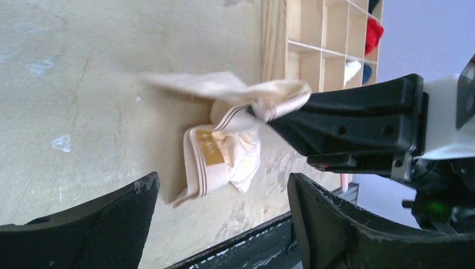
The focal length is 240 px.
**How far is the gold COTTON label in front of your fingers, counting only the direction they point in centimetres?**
9.5 centimetres

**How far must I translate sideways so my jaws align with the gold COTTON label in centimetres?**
2.6 centimetres to the left

